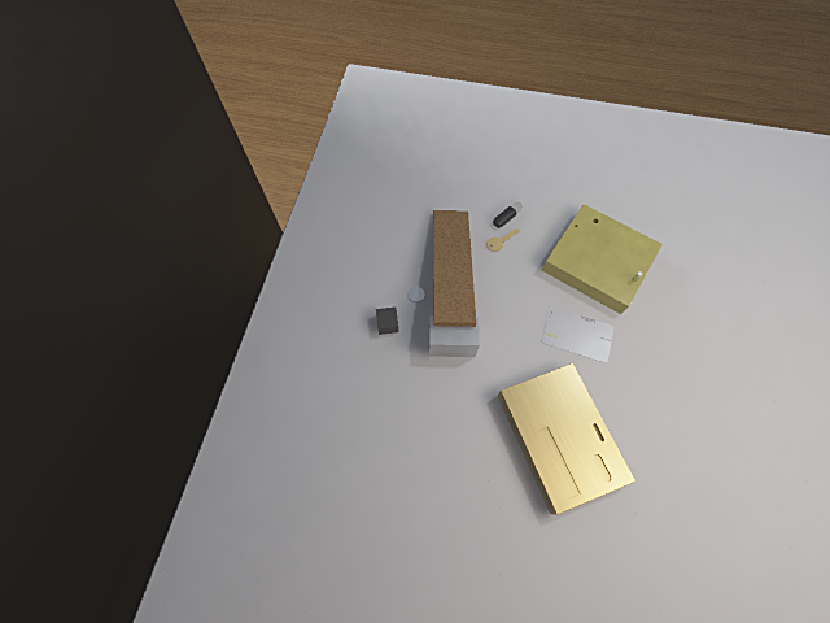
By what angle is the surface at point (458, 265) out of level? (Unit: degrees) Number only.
14

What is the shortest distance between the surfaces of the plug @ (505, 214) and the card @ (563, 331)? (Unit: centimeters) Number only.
14

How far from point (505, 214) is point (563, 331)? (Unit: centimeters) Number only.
19

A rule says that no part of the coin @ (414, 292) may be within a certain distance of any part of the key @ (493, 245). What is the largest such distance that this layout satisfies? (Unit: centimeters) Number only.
11

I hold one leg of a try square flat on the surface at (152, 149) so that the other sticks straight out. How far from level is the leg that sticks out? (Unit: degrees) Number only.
0

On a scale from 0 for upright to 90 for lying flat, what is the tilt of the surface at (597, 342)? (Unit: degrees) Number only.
90

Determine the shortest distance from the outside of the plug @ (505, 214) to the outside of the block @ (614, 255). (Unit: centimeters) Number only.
7

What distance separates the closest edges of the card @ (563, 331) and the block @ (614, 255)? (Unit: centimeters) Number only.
2

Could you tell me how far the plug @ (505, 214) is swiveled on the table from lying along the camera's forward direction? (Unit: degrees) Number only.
48

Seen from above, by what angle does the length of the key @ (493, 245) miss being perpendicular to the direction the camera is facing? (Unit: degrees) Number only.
42

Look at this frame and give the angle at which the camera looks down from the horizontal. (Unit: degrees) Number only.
66

